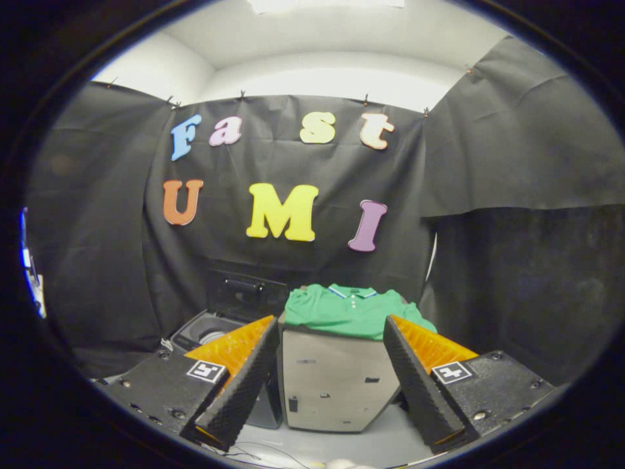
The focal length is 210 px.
The distance of the green polo shirt at (346, 311) from the pale grey box-shaped cabinet at (330, 390) is about 305 millimetres.
Of the washing machine at (207, 332) and the green polo shirt at (346, 311), the one nearer the lens is the green polo shirt.
The camera is separated from the pale grey box-shaped cabinet at (330, 390) by 439 millimetres.
